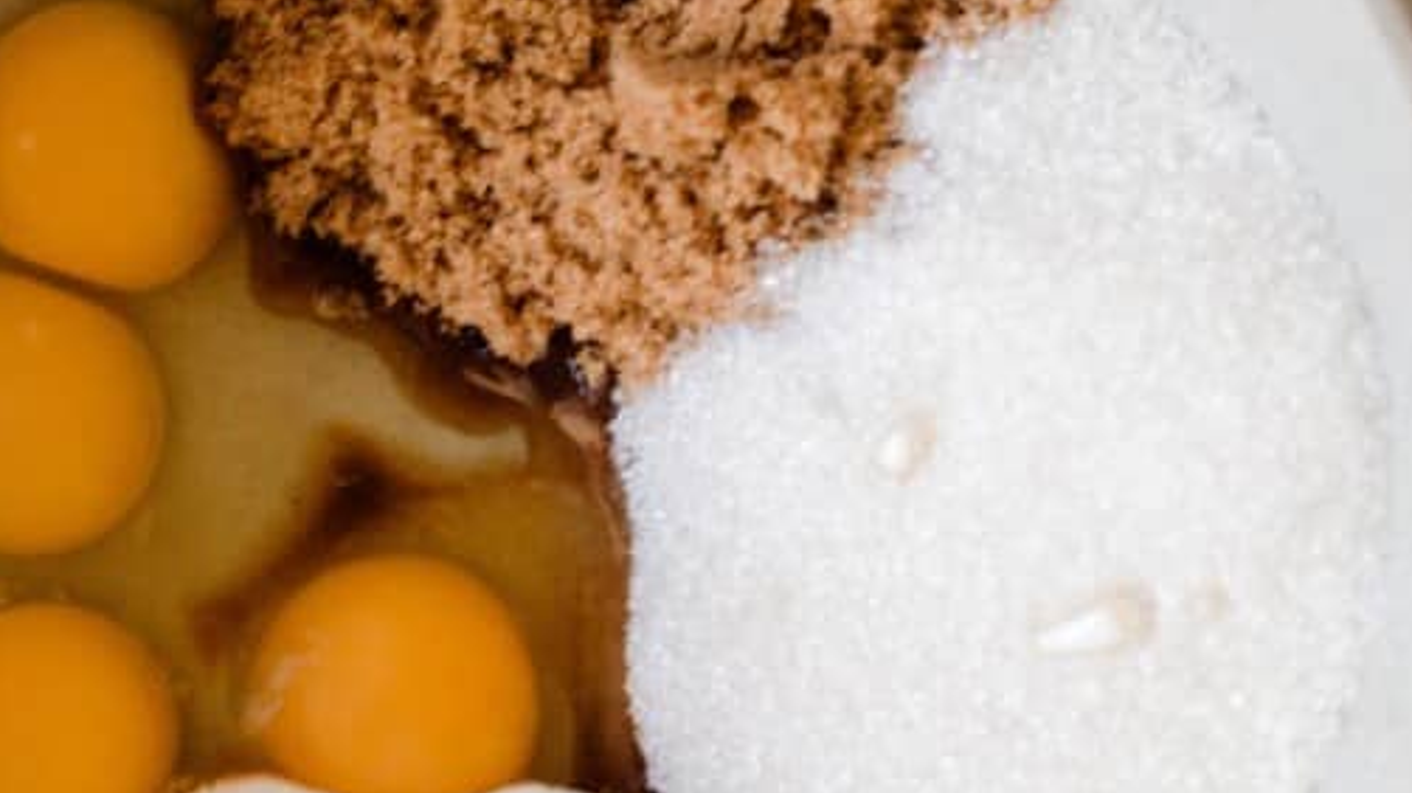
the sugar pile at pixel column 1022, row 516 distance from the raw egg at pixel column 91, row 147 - 13.6 cm
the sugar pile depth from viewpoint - 70.4 cm
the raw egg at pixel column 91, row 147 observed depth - 72.1 cm
